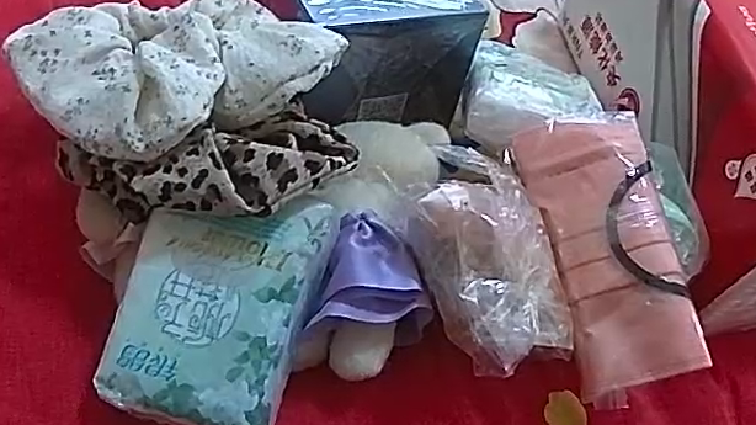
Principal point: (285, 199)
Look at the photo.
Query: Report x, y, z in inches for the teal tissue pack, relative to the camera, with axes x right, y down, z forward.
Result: (-0.7, 0.7, 8.4)
